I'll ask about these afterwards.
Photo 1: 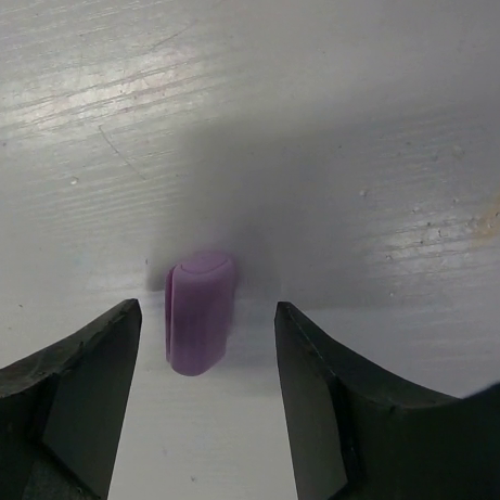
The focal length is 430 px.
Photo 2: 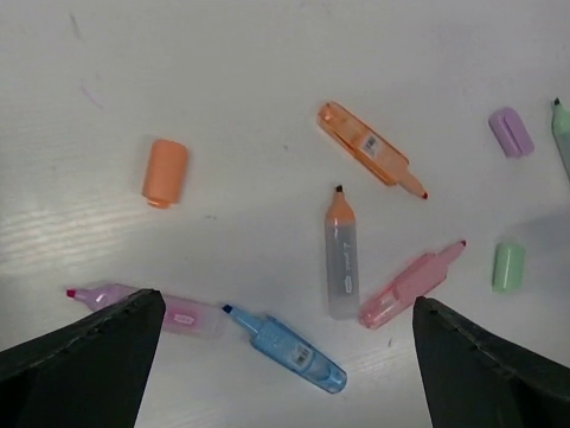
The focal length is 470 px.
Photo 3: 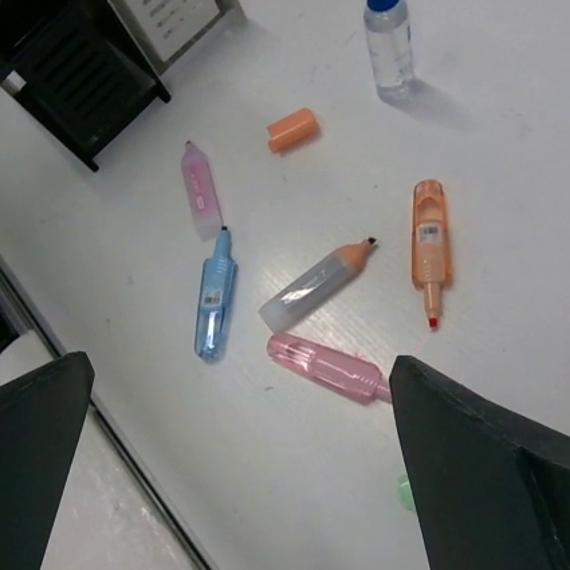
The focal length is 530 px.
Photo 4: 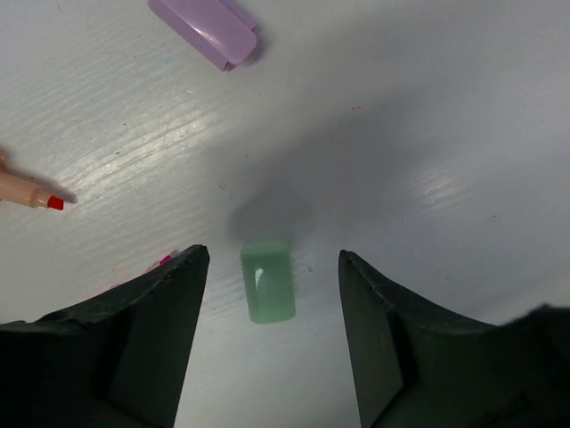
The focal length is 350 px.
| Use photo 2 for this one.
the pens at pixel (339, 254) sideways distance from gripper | 32mm right. |
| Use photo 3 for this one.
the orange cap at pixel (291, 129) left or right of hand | Right. |
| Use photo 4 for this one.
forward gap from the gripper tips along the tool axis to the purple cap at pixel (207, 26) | 61mm. |
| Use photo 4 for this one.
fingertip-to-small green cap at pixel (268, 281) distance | 23mm. |
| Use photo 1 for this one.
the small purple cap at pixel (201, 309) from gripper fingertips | 4mm. |
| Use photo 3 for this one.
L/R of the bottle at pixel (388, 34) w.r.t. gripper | Right. |
